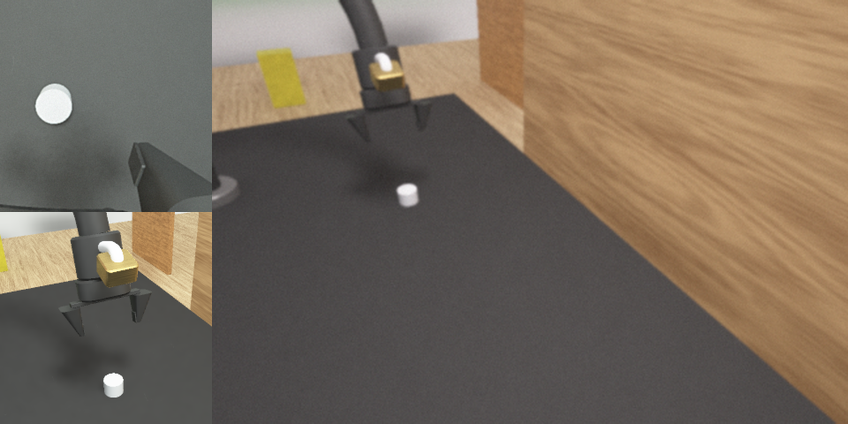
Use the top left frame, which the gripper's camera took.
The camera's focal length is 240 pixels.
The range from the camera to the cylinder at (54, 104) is 21.2cm.
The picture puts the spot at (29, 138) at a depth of 24.6cm.
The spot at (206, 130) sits 27.6cm from the camera.
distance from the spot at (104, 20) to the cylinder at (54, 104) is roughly 9.4cm
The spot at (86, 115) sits 24.7cm from the camera.
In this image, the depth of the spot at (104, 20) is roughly 22.2cm.
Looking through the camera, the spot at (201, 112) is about 26.8cm away.
